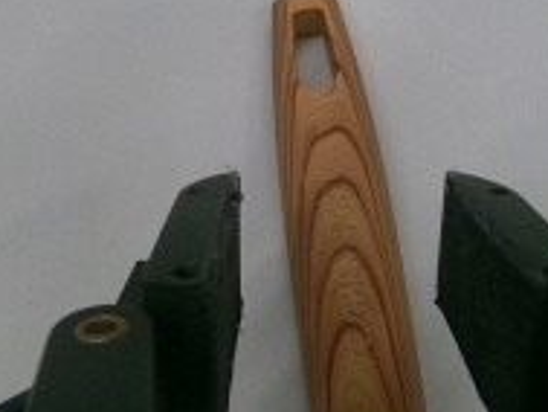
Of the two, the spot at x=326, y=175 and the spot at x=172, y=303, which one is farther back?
The spot at x=326, y=175 lies farther out.
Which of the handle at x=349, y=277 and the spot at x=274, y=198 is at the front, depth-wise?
I'd say the handle at x=349, y=277.
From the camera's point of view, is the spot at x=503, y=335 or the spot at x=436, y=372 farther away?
That's the spot at x=436, y=372.
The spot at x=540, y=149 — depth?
I'd estimate 144 mm.
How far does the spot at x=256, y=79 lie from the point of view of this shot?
Close to 151 mm.
